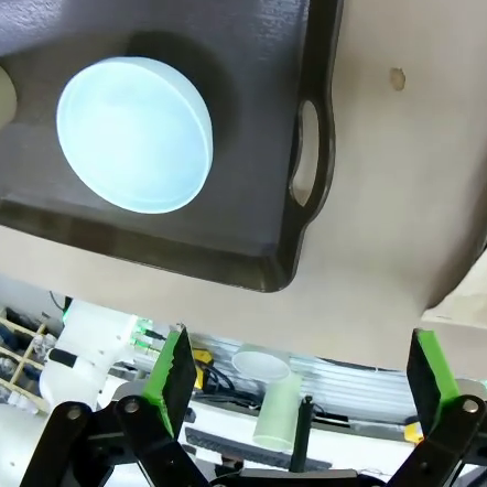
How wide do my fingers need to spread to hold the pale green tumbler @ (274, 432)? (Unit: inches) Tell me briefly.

Looks like 2.8 inches.

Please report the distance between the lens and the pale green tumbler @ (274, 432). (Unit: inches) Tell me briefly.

Somewhere near 28.0 inches.

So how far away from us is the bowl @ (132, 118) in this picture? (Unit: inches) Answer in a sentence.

It's 9.0 inches away.

